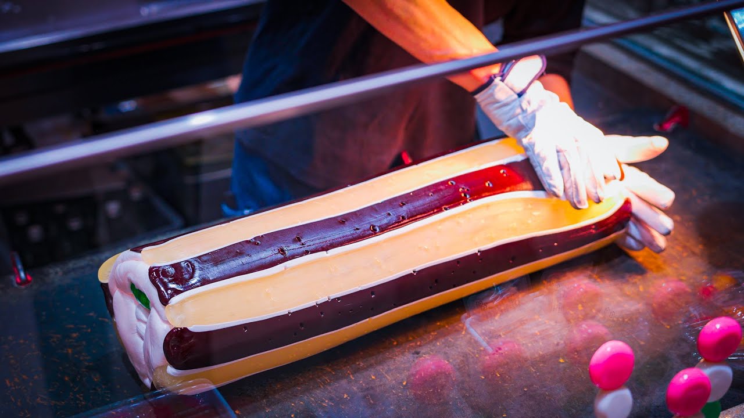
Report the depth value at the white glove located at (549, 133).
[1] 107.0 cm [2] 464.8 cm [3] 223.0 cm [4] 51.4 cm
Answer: [1] 107.0 cm
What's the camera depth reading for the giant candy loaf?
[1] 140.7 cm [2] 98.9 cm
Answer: [2] 98.9 cm
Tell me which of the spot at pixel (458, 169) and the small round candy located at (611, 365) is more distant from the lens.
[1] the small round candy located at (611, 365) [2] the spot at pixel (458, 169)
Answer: [2] the spot at pixel (458, 169)
